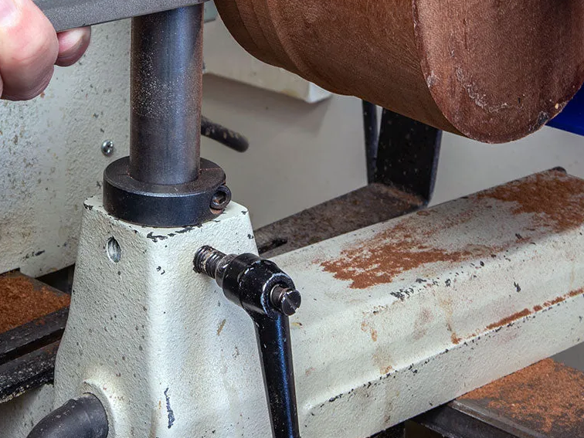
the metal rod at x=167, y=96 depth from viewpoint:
32.4 in
